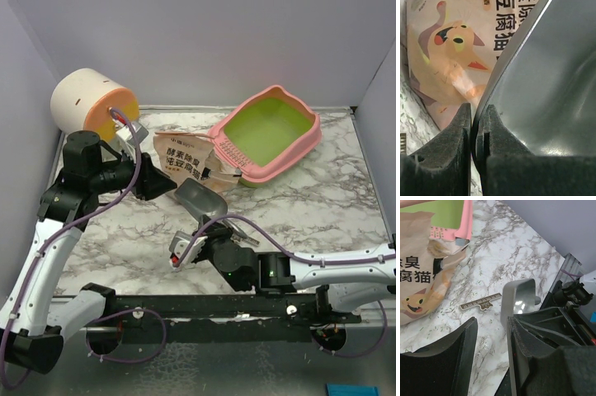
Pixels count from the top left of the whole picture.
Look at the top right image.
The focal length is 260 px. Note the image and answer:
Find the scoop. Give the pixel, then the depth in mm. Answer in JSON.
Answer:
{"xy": [587, 50], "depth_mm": 147}

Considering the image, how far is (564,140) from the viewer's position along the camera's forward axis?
16.3cm

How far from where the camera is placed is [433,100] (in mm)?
374

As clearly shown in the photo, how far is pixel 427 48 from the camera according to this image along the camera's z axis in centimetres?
33.5

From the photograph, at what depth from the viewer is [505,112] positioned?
0.16 m

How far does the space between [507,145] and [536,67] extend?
7.6cm

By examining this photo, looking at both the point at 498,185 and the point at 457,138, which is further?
the point at 457,138

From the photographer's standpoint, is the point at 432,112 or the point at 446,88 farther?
the point at 432,112

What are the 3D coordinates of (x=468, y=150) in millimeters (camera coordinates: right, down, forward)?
(-9, 17, 83)

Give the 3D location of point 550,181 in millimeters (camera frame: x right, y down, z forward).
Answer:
(7, 10, 33)

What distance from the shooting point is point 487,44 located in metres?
0.31

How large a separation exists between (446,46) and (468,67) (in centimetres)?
3.9

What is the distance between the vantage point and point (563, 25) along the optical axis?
132 millimetres

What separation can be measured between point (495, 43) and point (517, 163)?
288 mm

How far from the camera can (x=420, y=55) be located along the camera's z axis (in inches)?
13.45

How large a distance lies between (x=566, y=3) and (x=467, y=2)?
0.24 metres

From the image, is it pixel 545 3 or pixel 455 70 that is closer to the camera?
pixel 545 3

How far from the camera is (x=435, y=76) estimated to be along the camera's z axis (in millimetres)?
337
